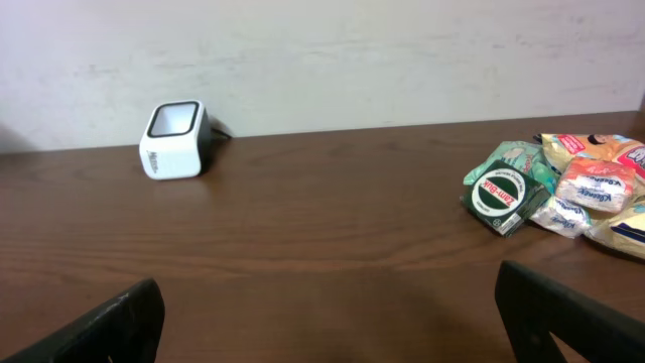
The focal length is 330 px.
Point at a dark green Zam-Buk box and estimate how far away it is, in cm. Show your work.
Pixel: (505, 197)
Opposite edges: (482, 220), (525, 174)
Apparent size = sqrt((525 - 482)^2 + (220 - 174)^2) = 63 px
Actual size ≈ 6.3 cm
Depth = focal length * actual size / apparent size = 330 * 6.3 / 63 = 33.0 cm
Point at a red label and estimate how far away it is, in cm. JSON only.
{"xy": [574, 146], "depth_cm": 36.3}
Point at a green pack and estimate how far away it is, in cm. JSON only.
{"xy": [520, 154], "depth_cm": 39.8}
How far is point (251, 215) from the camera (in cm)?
41.1
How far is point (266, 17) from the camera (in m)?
0.52
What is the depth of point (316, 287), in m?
0.30
